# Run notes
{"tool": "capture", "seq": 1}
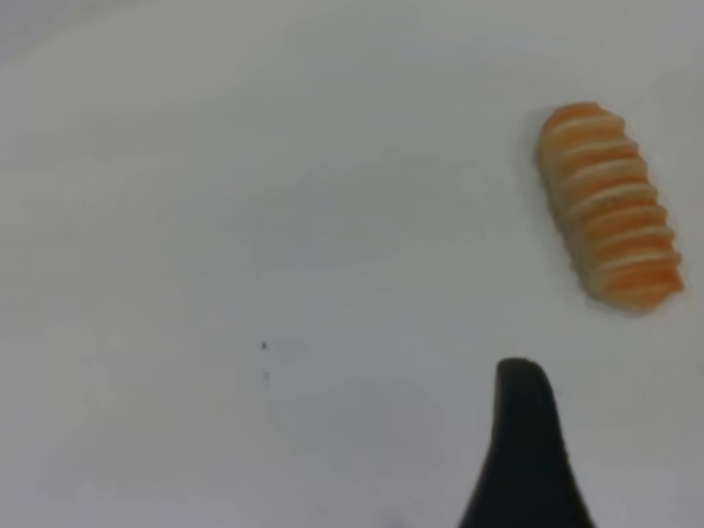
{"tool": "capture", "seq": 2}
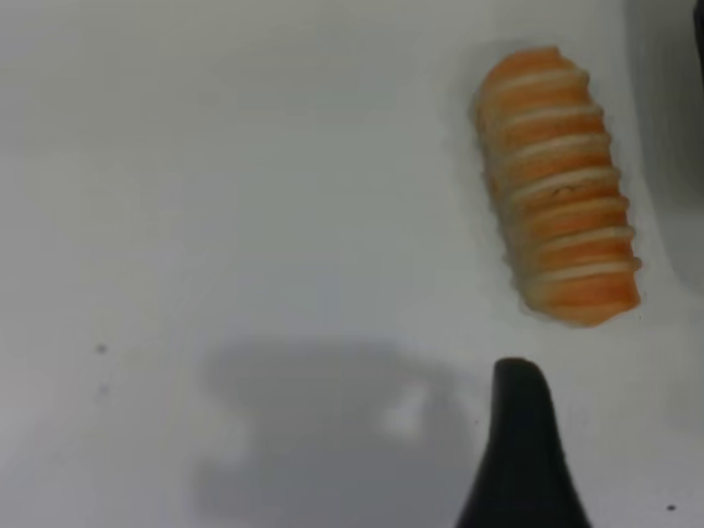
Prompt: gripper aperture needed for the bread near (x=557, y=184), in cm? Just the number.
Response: 6.2

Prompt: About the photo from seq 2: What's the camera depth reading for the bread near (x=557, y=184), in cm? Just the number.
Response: 34.2

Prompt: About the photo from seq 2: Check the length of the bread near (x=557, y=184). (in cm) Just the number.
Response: 13.1

